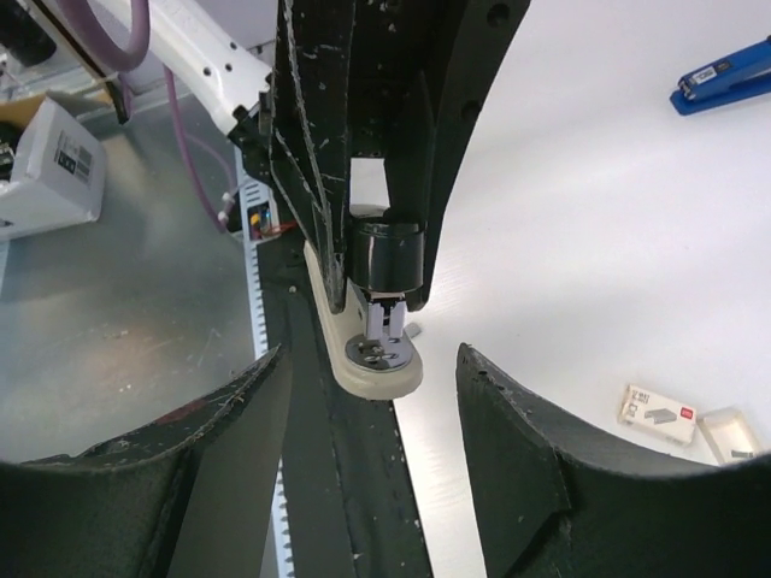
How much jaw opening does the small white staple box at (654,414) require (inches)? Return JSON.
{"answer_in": 1.2}
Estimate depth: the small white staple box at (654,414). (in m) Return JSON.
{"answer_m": 0.384}
